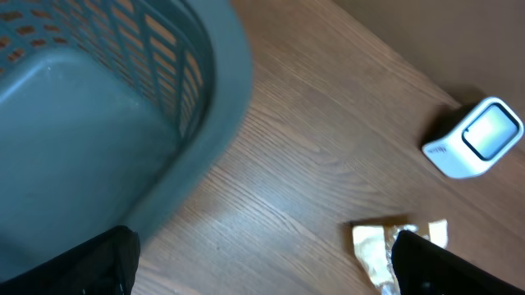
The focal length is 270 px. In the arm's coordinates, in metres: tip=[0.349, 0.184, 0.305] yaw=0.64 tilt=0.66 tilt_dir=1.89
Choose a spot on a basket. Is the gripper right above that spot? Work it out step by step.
Basket: at (126, 70)
Going straight down, the gripper lands at: (211, 204)
Offset right in the picture ≈ -0.109 m
Offset up in the picture ≈ 0.156 m
Picture right, in the arm's axes = (cos(yaw), sin(yaw)) = (cos(0.64), sin(0.64)) = (0.802, 0.597)
Picture up, in the arm's axes = (-sin(yaw), cos(yaw)) = (-0.597, 0.802)
Move = offset right × picture right + offset up × picture up = -0.109 × (0.802, 0.597) + 0.156 × (-0.597, 0.802) = (-0.181, 0.060) m
New position = tip + move = (0.349, 0.184) + (-0.181, 0.060) = (0.168, 0.244) m
Distance to move = √((-0.181)² + 0.060²) = 0.191 m
Lined up (within 0.02 m)? 0.191 ≥ 0.02, so no
